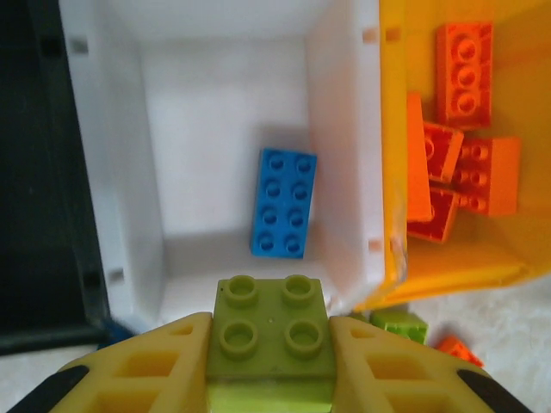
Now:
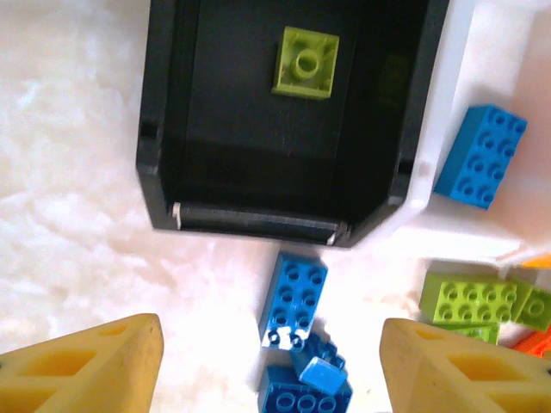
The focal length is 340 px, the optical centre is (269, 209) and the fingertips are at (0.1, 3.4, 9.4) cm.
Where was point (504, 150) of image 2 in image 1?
[294, 193]
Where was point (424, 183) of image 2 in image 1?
[122, 288]
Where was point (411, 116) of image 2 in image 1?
[73, 229]
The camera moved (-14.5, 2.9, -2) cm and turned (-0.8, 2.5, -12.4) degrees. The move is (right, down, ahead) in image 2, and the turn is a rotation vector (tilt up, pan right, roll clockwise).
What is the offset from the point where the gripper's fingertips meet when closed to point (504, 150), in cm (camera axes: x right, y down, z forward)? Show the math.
Same point in image 1: (294, 193)
Lens distortion: small
Corrected for the turn = (294, 193) rotated by (0.8, -2.5, 12.4) degrees = (283, 192)
Shift in x = 283 − 504 = -221 px
Pixels from centre = 283 − 269 = 14 px
Depth = (focal length × move right − pixels from centre × move ahead) / shift = (340 × (-14.5) − 14 × (-2)) / (-221) = (-4930 − (-28)) / (-221) = -4902 / (-221) = 22.2 cm
Right of the camera ≈ 15.5 cm
Down from the camera ≈ -3.9 cm
Offset = (right, down, depth) − fingertips = (15.5, -3.9, 22.2) − (0.1, 3.4, 9.4) = (15.4, -7.3, 12.8) cm
Would the fingertips close on that exact spot? no
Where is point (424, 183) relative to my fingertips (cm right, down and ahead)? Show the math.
Same point in image 1: (122, 288)
Lens distortion: small
Corrected for the turn = (122, 288) rotated by (0.8, -2.5, 12.4) degrees = (91, 249)
Shift in x = 91 − 424 = -333 px
Pixels from centre = 91 − 269 = -178 px
Depth = (focal length × move right − pixels from centre × move ahead) / shift = (340 × (-14.5) − (-178) × (-2)) / (-333) = (-4930 − 356) / (-333) = -5286 / (-333) = 15.9 cm
Right of the camera = (x − centre x) × depth / focal length = (424 − 269) × 15.9 / 340 = 7.2 cm
Down from the camera = (y − centre y) × depth / focal length = (183 − 209) × 15.9 / 340 = -1.2 cm
Offset = (right, down, depth) − fingertips = (7.2, -1.2, 15.9) − (0.1, 3.4, 9.4) = (7.1, -4.6, 6.5) cm
Would the fingertips close on that exact spot? no
